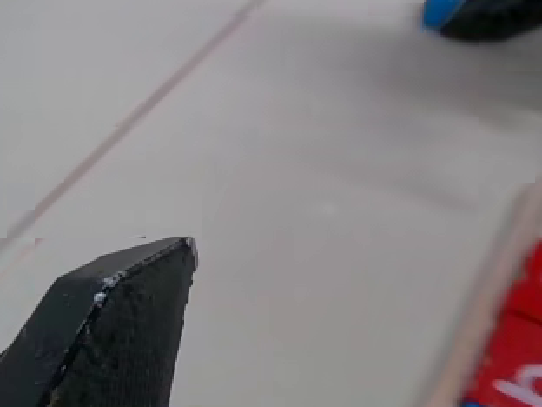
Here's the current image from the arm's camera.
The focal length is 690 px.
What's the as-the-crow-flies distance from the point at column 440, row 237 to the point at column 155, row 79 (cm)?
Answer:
13.9 centimetres.
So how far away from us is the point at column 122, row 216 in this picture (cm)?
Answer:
25.7 centimetres.
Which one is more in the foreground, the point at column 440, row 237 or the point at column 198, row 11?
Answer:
The point at column 440, row 237.
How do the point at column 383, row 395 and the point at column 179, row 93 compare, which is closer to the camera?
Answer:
The point at column 383, row 395.
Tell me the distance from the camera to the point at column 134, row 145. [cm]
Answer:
28.1 centimetres.
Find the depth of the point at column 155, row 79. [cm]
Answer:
29.6 centimetres.
